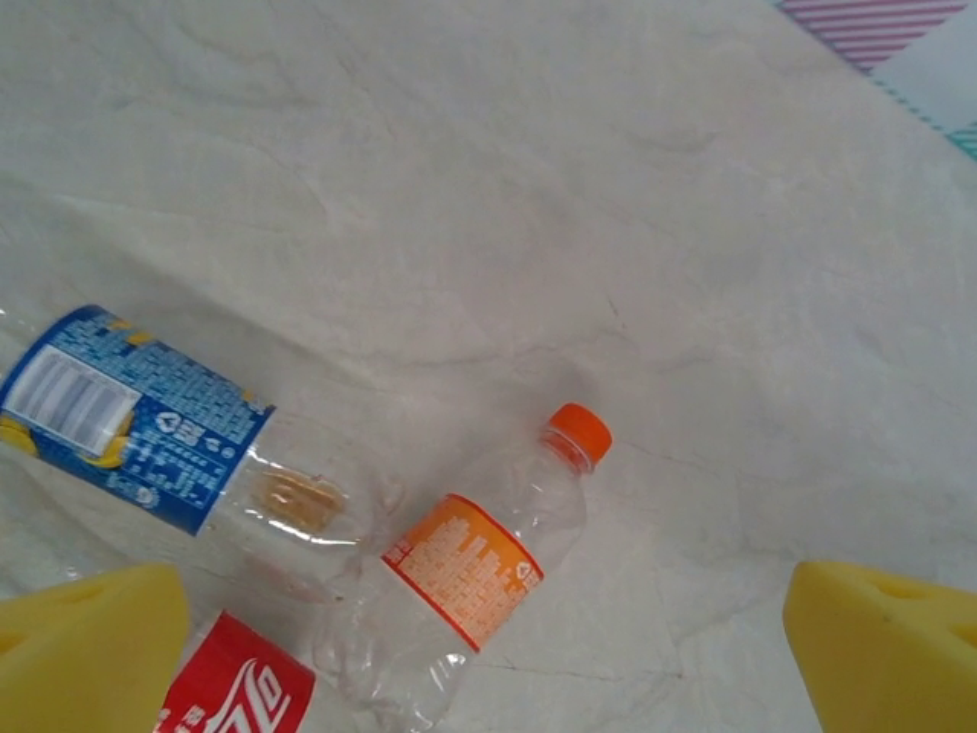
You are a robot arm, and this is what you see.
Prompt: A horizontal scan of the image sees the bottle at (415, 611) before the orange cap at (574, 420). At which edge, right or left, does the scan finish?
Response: Right.

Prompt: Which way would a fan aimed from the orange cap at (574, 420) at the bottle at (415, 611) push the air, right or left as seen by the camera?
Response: Left.

